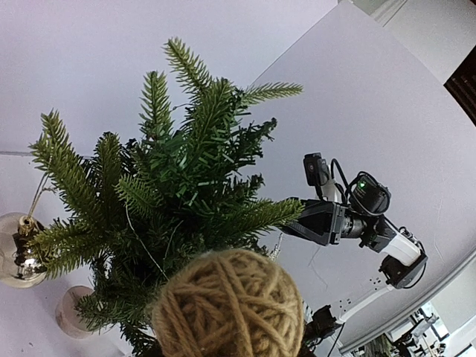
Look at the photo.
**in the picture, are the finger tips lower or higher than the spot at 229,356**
higher

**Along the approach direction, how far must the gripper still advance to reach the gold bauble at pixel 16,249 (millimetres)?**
28 millimetres

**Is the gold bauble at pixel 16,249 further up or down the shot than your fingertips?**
up

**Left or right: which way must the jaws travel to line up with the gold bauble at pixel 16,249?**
left

